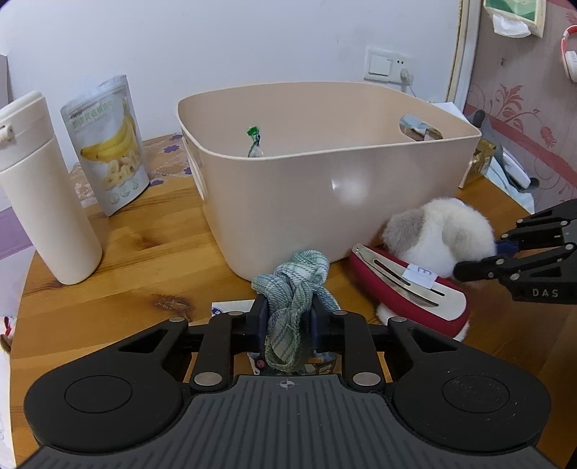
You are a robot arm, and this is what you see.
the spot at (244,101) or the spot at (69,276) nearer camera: the spot at (69,276)
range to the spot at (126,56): 339 mm
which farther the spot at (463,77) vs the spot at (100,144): the spot at (463,77)
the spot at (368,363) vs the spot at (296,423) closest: the spot at (296,423)
